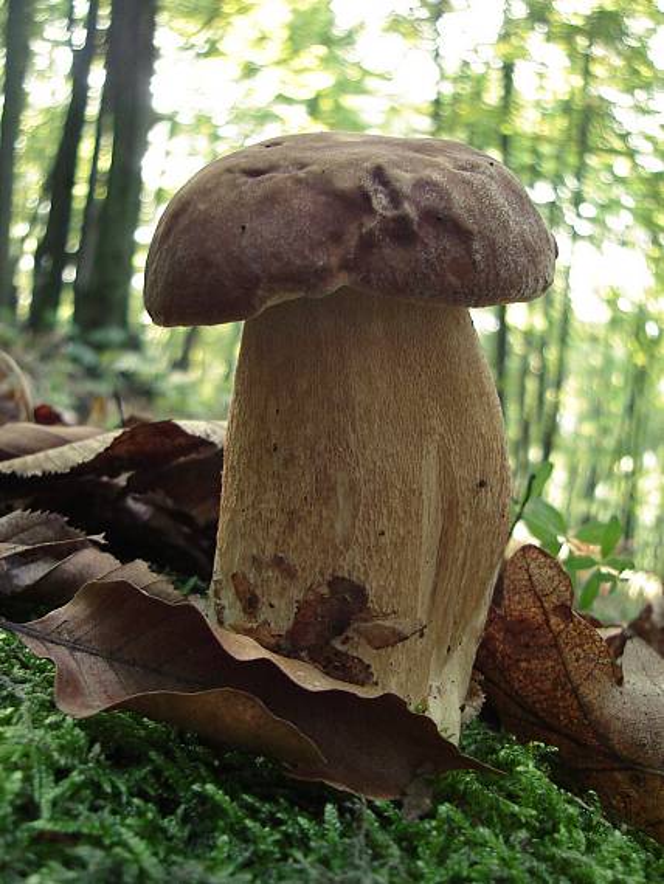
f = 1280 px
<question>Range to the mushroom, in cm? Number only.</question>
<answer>32.7</answer>
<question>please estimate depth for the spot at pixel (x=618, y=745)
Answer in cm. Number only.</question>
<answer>31.8</answer>
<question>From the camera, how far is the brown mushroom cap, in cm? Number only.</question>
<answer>29.6</answer>
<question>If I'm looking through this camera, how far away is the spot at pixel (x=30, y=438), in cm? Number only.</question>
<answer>42.2</answer>
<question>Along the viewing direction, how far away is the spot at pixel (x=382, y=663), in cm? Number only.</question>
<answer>32.1</answer>
